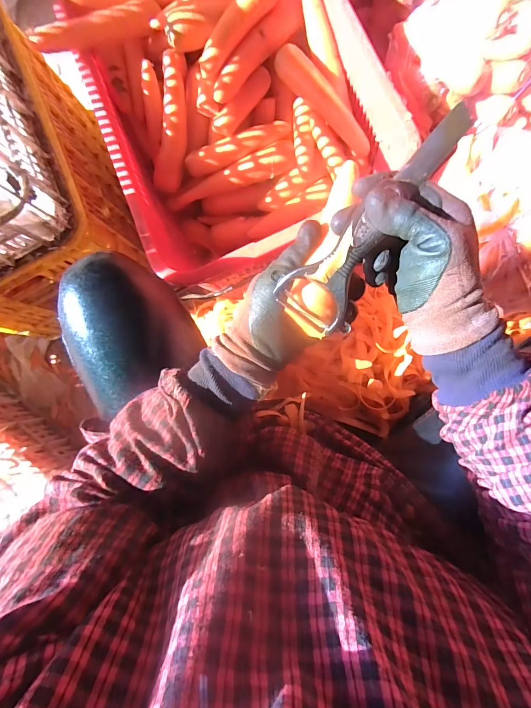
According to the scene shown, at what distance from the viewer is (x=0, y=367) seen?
0.897 meters

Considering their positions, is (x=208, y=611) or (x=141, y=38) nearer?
(x=208, y=611)

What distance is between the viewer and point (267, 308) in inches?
12.05

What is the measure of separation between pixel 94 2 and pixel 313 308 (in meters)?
0.721

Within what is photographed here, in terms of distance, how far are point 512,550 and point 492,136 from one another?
518 millimetres

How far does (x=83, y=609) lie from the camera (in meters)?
0.201

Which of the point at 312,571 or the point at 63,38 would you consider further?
the point at 63,38

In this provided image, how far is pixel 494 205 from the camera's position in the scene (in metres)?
0.464

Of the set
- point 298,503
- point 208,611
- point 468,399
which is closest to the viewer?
point 208,611

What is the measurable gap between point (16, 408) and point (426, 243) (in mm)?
936

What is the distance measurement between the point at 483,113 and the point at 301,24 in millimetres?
324

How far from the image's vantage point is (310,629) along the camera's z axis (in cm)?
18.3

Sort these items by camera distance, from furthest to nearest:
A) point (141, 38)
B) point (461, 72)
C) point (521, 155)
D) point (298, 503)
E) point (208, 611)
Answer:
1. point (141, 38)
2. point (461, 72)
3. point (521, 155)
4. point (298, 503)
5. point (208, 611)

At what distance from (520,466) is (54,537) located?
1.095 feet

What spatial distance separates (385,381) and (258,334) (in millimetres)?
357

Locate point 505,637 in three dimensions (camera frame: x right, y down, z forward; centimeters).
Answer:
(13.1, 15.5, 19.5)

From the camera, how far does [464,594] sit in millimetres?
214

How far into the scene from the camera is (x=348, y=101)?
0.606m

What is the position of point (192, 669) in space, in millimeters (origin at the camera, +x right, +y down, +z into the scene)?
(-32, 138, 155)

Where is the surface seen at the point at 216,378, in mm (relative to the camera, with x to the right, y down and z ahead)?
(-44, 22, 320)

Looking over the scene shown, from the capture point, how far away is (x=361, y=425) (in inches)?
22.87

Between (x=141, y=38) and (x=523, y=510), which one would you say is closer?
(x=523, y=510)

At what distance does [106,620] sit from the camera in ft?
0.622
